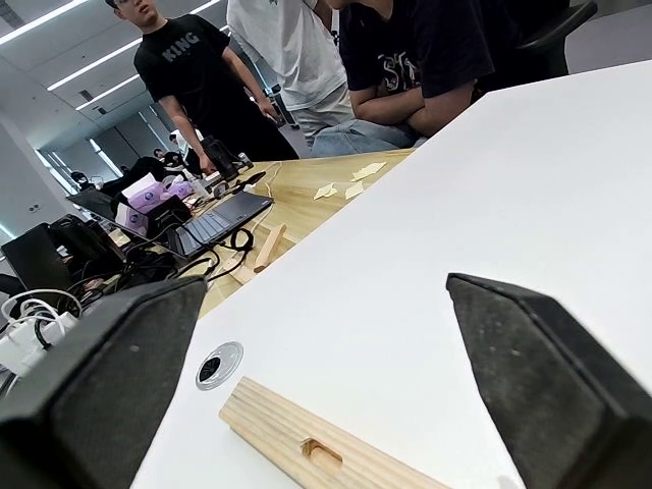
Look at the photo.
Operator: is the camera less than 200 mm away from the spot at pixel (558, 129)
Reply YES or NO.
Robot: NO.
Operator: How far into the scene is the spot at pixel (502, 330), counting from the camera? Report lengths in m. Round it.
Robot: Around 0.07 m.
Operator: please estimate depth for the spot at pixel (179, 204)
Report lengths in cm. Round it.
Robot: Around 112 cm.
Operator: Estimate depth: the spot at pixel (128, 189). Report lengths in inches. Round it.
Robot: Around 43 in.
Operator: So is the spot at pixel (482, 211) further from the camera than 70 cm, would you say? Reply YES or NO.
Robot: NO.
